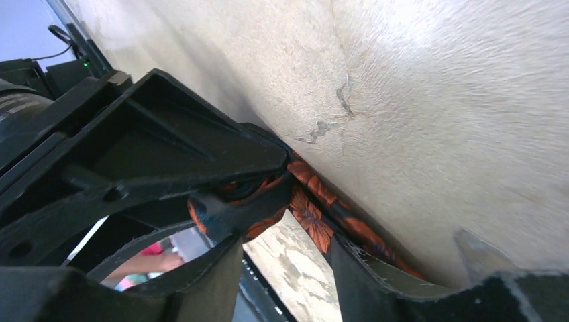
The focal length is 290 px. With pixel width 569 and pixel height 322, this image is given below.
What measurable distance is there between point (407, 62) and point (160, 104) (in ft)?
0.390

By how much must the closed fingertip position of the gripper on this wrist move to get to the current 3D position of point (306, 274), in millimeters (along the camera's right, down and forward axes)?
(15, 49, 79)

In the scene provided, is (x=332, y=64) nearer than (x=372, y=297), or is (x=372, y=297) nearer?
(x=372, y=297)

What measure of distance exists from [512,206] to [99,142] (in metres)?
0.153

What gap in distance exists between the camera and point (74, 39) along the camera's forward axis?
1.594 feet

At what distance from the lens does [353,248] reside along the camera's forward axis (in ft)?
0.382

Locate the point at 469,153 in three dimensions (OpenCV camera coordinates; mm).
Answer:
(52, -3, 84)

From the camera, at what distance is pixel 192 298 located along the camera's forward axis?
0.068 meters

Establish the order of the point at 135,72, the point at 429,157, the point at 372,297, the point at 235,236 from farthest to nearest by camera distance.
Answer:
the point at 135,72, the point at 235,236, the point at 429,157, the point at 372,297

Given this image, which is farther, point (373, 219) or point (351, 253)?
point (373, 219)

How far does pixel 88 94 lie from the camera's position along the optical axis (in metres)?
0.135

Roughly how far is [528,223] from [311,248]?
131 millimetres

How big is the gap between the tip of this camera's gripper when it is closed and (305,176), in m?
0.032

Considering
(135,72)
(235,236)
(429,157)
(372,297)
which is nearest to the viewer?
(372,297)

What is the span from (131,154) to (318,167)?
8.8cm

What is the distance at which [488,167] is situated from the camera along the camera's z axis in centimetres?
8.2

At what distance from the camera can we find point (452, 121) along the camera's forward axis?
8.4 cm

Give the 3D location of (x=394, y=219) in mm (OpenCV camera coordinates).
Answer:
(44, 23, 121)

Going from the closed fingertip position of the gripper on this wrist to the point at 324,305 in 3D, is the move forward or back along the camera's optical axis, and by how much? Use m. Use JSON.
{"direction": "forward", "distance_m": 0.079}

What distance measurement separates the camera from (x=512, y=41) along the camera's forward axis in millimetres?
65

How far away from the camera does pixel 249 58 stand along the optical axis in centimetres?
14.7

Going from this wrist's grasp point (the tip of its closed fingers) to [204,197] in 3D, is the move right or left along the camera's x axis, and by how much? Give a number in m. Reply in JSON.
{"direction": "left", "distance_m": 0.039}

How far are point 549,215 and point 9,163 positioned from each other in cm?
17.8

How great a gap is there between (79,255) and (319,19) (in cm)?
16.1

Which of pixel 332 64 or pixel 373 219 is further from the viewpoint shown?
pixel 373 219

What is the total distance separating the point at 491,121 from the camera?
76 millimetres

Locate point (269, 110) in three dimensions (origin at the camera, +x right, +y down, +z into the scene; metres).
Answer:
(-0.011, -0.029, 0.155)
